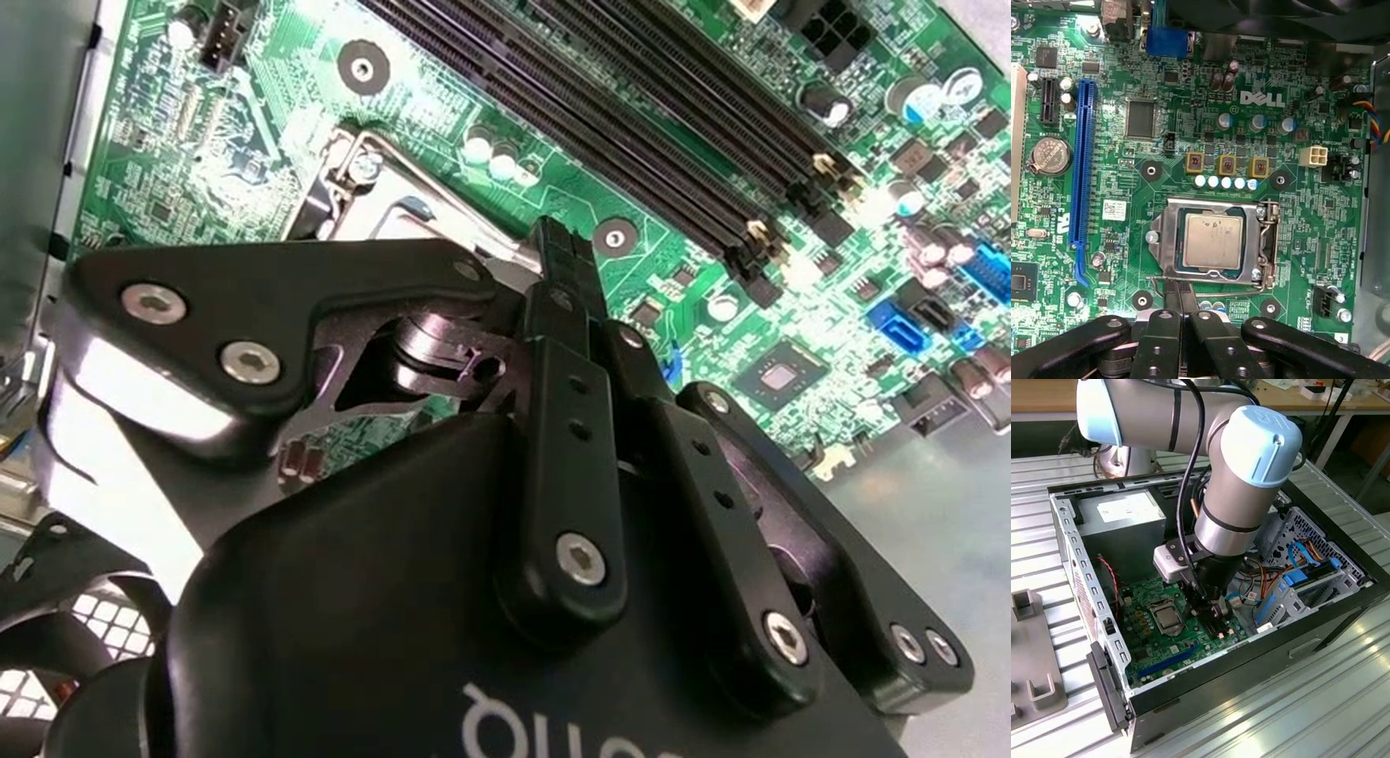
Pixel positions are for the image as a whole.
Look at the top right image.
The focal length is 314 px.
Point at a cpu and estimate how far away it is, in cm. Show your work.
Pixel: (1212, 242)
Opposite edges: (1184, 239), (1242, 243)
Size in the image = √((1242 - 1184)² + (243 - 239)²) = 58 px
Actual size ≈ 3.3 cm
Distance from the camera = focal length · actual size / size in the image = 314 · 3.3 / 58 = 17.9 cm
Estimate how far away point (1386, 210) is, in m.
0.177
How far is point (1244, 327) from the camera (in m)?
0.107
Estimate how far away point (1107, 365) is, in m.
0.100
